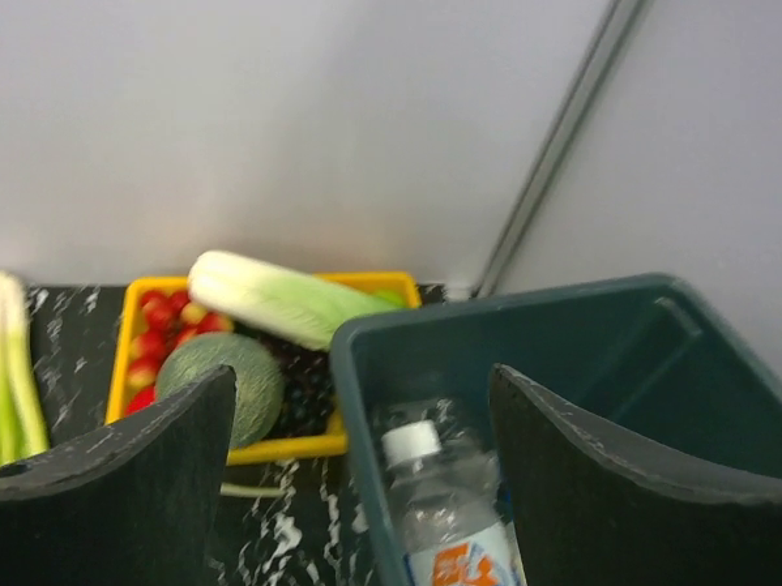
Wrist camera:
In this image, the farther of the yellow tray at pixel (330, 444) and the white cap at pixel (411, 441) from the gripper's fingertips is the yellow tray.
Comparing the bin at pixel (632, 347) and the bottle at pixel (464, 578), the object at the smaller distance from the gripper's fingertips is the bottle.
